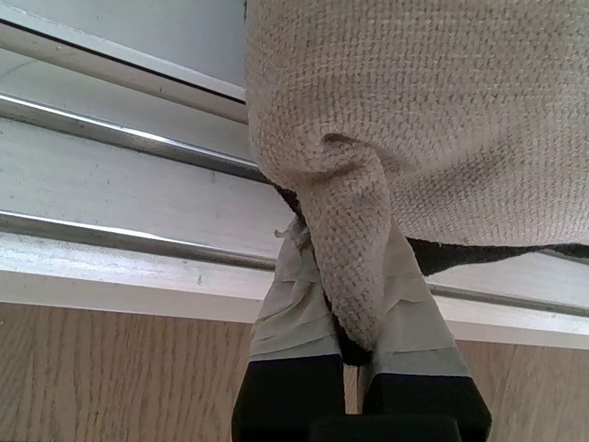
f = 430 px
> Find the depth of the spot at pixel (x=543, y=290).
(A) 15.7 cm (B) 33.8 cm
B
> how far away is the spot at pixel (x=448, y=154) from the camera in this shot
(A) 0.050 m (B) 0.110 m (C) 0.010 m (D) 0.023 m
B
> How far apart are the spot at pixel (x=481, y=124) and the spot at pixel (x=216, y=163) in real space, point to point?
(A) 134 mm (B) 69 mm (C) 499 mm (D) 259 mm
A
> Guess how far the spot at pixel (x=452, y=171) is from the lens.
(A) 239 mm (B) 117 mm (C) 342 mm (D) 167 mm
B
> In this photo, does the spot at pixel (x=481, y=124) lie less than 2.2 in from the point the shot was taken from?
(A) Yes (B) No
B
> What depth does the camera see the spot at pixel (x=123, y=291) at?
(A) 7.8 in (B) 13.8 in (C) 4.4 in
A
